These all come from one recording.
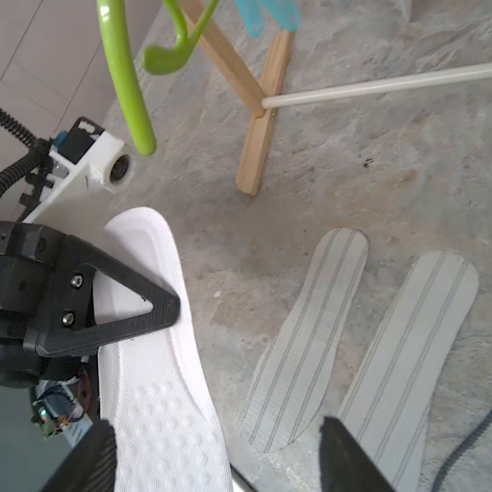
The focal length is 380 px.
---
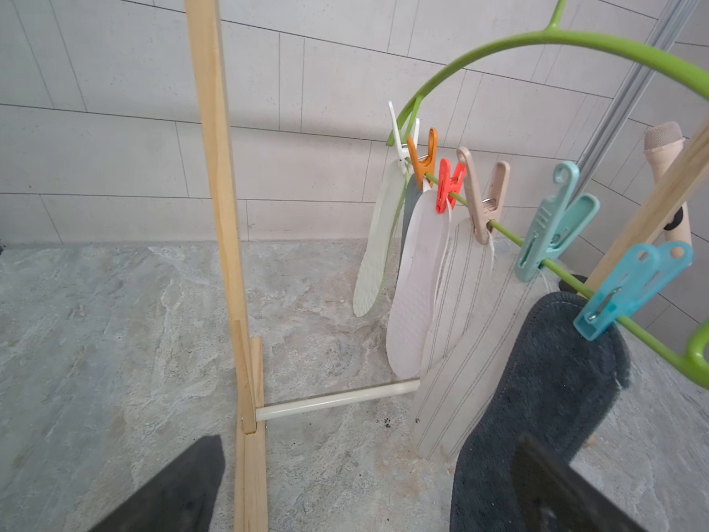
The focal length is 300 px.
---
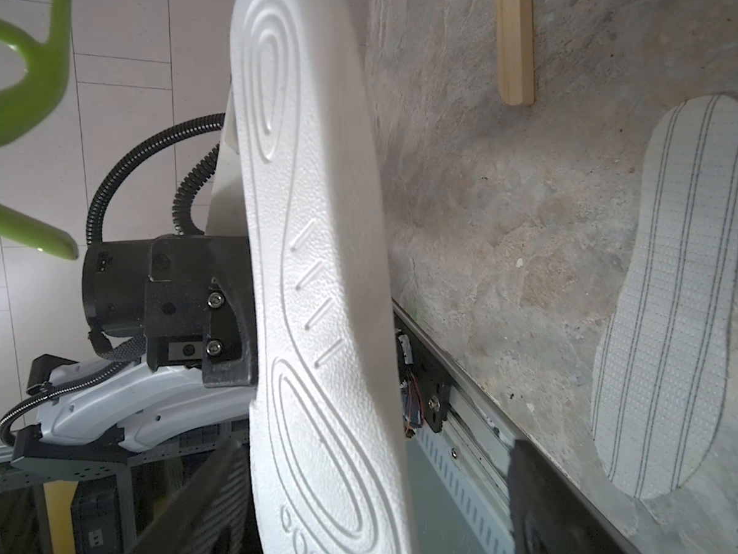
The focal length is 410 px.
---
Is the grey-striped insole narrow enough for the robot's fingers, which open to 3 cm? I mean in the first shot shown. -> No.
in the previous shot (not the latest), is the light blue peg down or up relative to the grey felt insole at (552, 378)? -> Up.
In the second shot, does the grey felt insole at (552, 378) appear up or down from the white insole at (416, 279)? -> Down.
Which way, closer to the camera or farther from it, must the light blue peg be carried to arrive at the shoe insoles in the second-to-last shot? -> Farther.
